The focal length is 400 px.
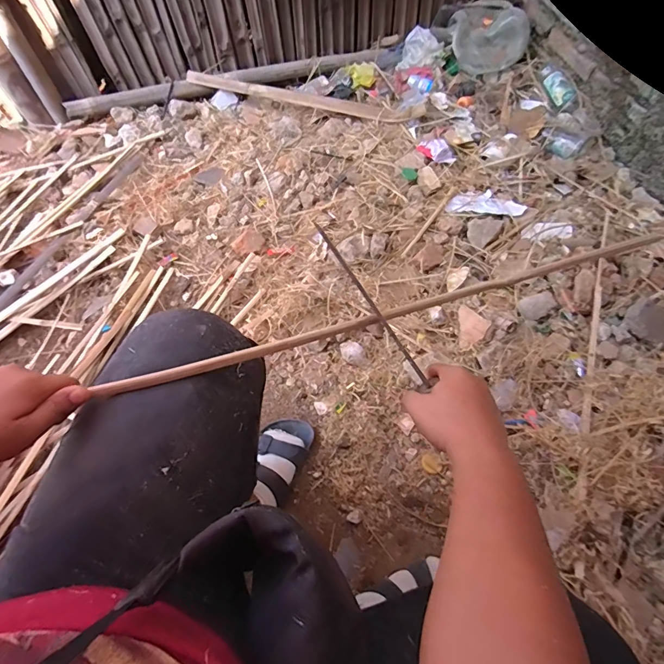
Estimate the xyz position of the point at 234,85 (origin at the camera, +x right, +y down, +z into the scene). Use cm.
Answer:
(-29.5, -74.7, 120.9)

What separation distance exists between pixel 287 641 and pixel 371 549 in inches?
18.10

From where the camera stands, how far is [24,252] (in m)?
1.012

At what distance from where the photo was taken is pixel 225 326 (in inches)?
17.78

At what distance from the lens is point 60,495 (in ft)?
1.223

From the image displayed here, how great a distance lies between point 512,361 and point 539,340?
0.262ft

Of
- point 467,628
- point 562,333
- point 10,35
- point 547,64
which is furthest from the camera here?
point 547,64

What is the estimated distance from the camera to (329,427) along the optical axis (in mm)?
790

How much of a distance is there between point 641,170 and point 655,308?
451 millimetres

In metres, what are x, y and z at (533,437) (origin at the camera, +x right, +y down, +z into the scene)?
(0.356, 0.187, 0.706)

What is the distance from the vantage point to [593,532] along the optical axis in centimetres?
65.8

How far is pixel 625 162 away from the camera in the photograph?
41.49 inches

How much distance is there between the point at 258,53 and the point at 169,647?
1452 mm

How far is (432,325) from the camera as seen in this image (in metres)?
0.870

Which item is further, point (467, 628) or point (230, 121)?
point (230, 121)

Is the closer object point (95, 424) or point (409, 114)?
point (95, 424)

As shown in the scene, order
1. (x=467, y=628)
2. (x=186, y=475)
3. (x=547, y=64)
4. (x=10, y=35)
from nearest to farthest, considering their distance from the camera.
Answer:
(x=467, y=628), (x=186, y=475), (x=10, y=35), (x=547, y=64)

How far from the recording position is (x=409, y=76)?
1223 mm

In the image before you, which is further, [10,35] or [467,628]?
[10,35]

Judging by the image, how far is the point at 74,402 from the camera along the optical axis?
14.80 inches

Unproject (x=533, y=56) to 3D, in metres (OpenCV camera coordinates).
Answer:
(0.632, -0.866, 1.255)

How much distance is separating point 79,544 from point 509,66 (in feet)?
5.049

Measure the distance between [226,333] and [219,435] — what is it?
0.361 feet
